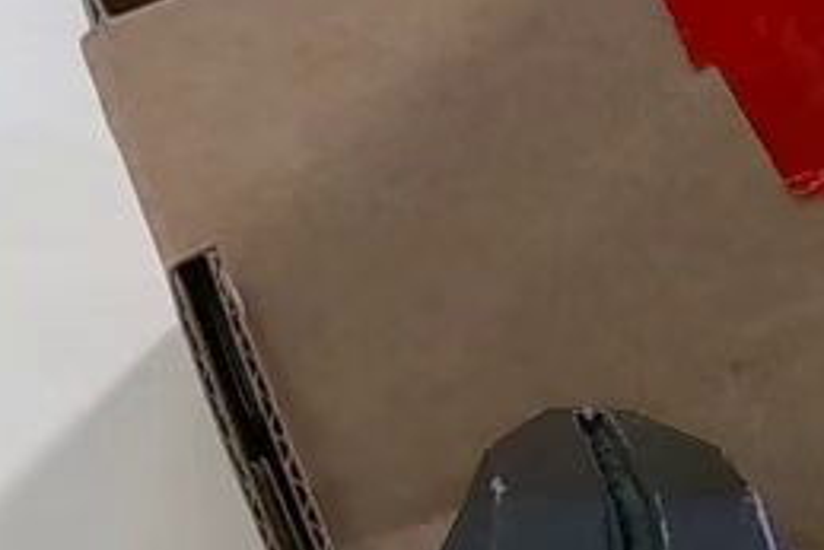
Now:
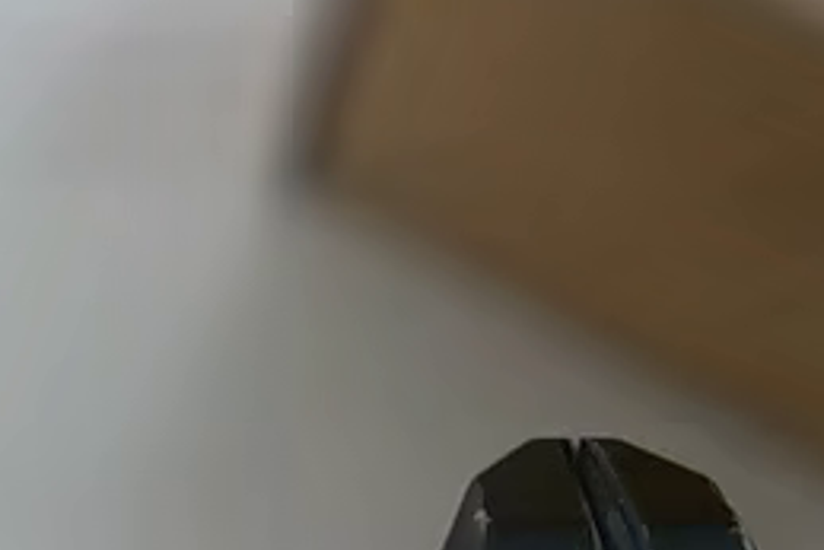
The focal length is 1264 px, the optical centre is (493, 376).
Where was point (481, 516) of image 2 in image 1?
on the gripper
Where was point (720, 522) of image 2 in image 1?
on the gripper
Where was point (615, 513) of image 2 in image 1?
on the gripper
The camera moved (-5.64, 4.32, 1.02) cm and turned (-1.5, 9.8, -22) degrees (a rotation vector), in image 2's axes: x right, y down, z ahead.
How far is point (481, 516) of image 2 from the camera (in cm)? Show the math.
Match in image 1: it moves with the camera, so can't triangulate
Estimated depth ≈ 7.6 cm
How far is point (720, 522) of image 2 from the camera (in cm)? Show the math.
Match in image 1: it moves with the camera, so can't triangulate
Estimated depth ≈ 7.4 cm
